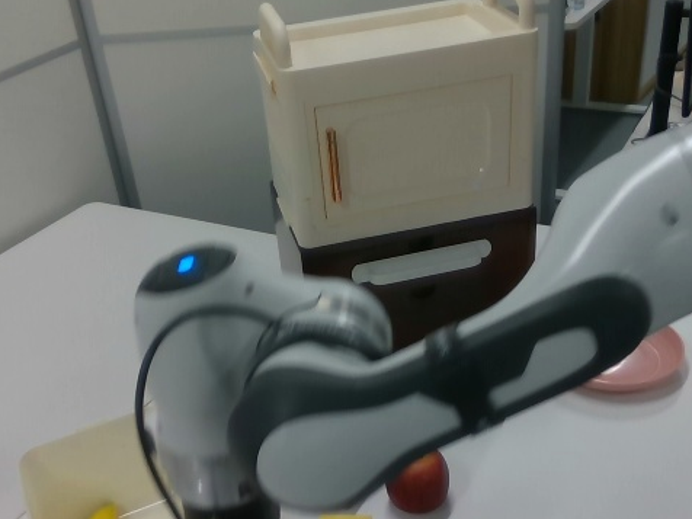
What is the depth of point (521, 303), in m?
0.504
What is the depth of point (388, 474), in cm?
53.2
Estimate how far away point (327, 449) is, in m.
0.508
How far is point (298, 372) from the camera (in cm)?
52.2
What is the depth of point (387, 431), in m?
0.511
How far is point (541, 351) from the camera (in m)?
0.499
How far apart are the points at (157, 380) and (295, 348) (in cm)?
11.2
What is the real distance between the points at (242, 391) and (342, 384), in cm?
12.1
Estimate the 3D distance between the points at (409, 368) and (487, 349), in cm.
4.5
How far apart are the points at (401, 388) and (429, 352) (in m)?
0.026
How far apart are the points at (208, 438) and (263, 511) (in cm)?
9.2
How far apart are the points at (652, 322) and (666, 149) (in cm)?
10.3
